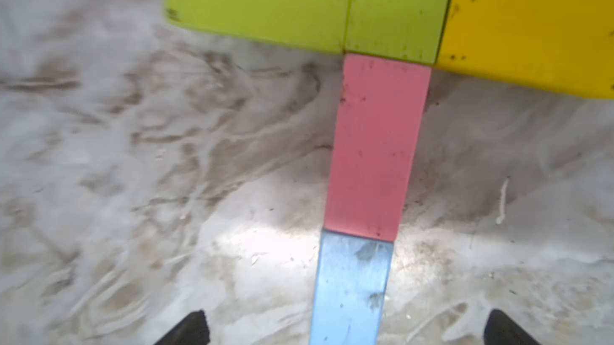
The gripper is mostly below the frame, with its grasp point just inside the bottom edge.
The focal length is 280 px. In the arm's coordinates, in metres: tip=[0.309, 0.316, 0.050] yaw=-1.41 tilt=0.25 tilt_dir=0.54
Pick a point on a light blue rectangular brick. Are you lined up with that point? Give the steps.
Light blue rectangular brick: at (354, 259)
Spot straight below the gripper: (353, 288)
Offset right in the image ≈ 0.000 m
Offset up in the image ≈ 0.013 m
Image right, in the arm's axes = (cos(yaw), sin(yaw)) = (cos(-1.41), sin(-1.41)) = (0.160, -0.987)
Image up, in the arm's axes = (-sin(yaw), cos(yaw)) = (0.987, 0.160)
Move = offset right × image right + offset up × image up = 0.000 × (0.160, -0.987) + 0.013 × (0.987, 0.160) = (0.013, 0.002) m
Target = tip + move = (0.309, 0.316) + (0.013, 0.002) = (0.322, 0.318) m
Distance to move = √(0.013² + 0.002²) = 0.013 m
Lined up (within 0.02 m)? 0.013 < 0.02, so yes
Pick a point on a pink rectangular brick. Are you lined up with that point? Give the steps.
Pink rectangular brick: at (385, 86)
Spot straight below the gripper: (353, 288)
Offset right in the image ≈ 0.010 m
Offset up in the image ≈ 0.073 m
Image right, in the arm's axes = (cos(yaw), sin(yaw)) = (cos(-1.41), sin(-1.41)) = (0.160, -0.987)
Image up, in the arm's axes = (-sin(yaw), cos(yaw)) = (0.987, 0.160)
Move = offset right × image right + offset up × image up = 0.010 × (0.160, -0.987) + 0.073 × (0.987, 0.160) = (0.074, 0.002) m
Target = tip + move = (0.309, 0.316) + (0.074, 0.002) = (0.383, 0.318) m
Distance to move = √(0.074² + 0.002²) = 0.074 m
Lined up (within 0.02 m)? 0.074 ≥ 0.02, so no
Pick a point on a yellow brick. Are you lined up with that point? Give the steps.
Yellow brick: at (548, 29)
Spot straight below the gripper: (353, 288)
Offset right in the image ≈ 0.058 m
Offset up in the image ≈ 0.090 m
Image right, in the arm's axes = (cos(yaw), sin(yaw)) = (cos(-1.41), sin(-1.41)) = (0.160, -0.987)
Image up, in the arm's axes = (-sin(yaw), cos(yaw)) = (0.987, 0.160)
Move = offset right × image right + offset up × image up = 0.058 × (0.160, -0.987) + 0.090 × (0.987, 0.160) = (0.098, -0.043) m
Target = tip + move = (0.309, 0.316) + (0.098, -0.043) = (0.407, 0.273) m
Distance to move = √(0.098² + (-0.043)²) = 0.107 m
Lined up (within 0.02 m)? 0.107 ≥ 0.02, so no
